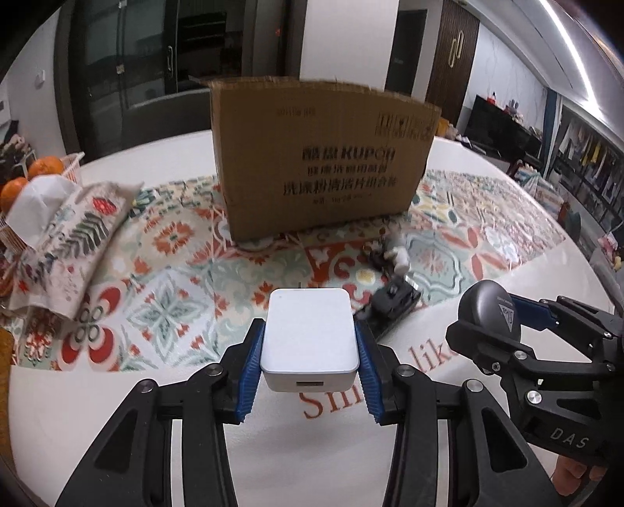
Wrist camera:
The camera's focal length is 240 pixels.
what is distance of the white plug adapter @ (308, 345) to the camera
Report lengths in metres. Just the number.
0.101
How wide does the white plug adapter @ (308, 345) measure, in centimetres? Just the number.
4.2
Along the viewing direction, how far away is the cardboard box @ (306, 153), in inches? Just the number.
7.3
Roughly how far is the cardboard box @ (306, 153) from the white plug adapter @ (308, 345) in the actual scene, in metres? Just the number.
0.154
